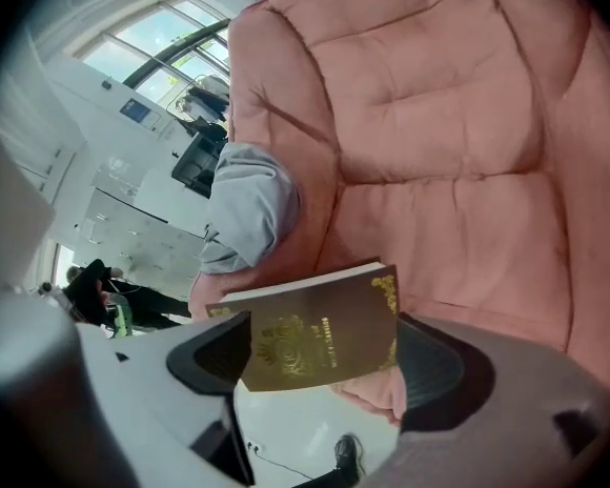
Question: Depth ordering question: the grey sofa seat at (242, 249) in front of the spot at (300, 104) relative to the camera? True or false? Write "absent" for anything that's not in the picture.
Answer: absent

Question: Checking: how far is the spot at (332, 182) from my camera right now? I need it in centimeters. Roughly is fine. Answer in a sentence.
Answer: From the viewpoint of this photo, the spot at (332, 182) is 30 centimeters away.

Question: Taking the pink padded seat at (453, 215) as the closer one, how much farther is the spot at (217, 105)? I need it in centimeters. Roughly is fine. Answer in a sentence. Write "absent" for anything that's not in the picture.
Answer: From the viewpoint, the spot at (217, 105) is farther than the pink padded seat at (453, 215) by approximately 176 centimeters.

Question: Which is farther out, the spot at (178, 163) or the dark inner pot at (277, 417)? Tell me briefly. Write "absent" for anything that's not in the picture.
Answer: absent

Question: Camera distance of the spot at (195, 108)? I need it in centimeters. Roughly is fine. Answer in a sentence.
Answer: The camera is separated from the spot at (195, 108) by 179 centimeters.

